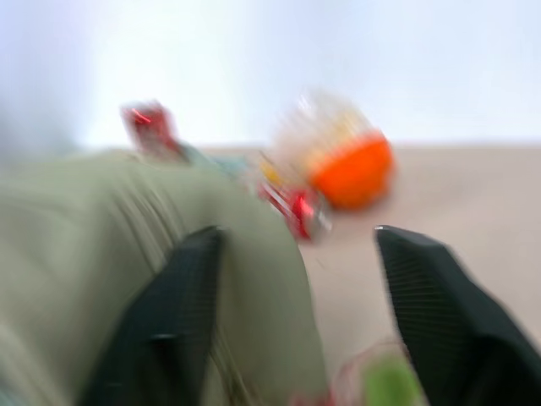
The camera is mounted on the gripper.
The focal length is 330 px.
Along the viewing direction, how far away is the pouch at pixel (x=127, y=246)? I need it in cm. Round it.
around 9 centimeters
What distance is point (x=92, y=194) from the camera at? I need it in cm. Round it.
around 9 centimeters
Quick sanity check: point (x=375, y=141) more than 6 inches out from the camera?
yep
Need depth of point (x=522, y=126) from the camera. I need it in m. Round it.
around 0.48 meters
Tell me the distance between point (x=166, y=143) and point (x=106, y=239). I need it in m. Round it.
around 0.42 meters
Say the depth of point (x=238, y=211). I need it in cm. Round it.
around 11 centimeters
